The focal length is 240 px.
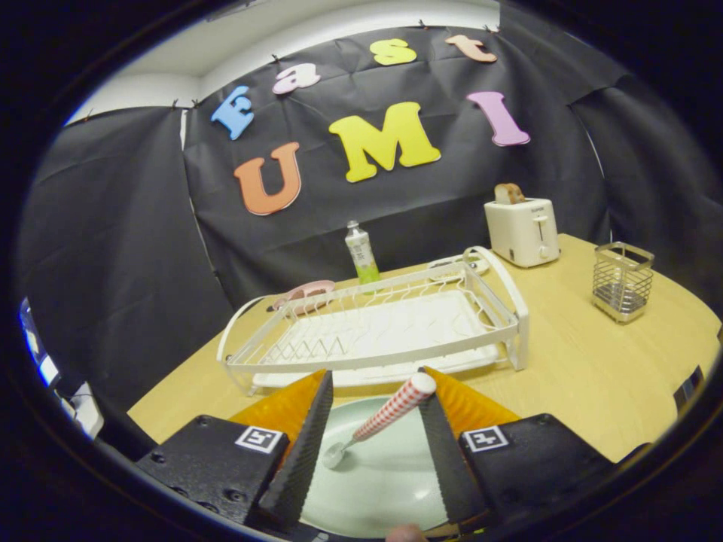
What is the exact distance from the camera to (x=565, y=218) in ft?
2.071

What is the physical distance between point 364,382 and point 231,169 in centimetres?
105.2

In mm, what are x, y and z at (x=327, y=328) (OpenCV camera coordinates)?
(-70, 134, 480)

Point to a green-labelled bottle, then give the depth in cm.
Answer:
[361, 254], 60.7 cm

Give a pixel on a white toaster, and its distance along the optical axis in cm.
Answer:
[522, 229], 44.4 cm

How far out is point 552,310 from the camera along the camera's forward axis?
0.956 feet

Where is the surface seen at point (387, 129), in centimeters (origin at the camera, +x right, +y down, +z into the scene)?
(8.1, -57.3, 71.3)

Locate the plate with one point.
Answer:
(379, 482)

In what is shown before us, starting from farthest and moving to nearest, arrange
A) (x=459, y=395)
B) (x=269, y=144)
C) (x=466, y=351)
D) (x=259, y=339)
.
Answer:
1. (x=269, y=144)
2. (x=259, y=339)
3. (x=466, y=351)
4. (x=459, y=395)

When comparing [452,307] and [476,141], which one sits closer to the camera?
[452,307]

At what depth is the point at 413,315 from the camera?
0.431 metres

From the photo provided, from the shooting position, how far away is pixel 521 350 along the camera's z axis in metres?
0.214

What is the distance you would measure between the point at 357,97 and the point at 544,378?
104.3cm

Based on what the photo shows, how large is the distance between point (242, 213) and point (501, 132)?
106.7 cm

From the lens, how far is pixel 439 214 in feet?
2.519

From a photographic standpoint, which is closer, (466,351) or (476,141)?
(466,351)

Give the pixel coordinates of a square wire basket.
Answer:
[622,279]

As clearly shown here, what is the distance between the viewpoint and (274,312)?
709mm

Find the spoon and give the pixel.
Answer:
[382,421]

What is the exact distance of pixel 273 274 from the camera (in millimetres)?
956

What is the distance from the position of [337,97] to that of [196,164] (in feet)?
2.424

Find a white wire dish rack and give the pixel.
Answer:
(379,331)

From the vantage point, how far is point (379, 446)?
185 mm
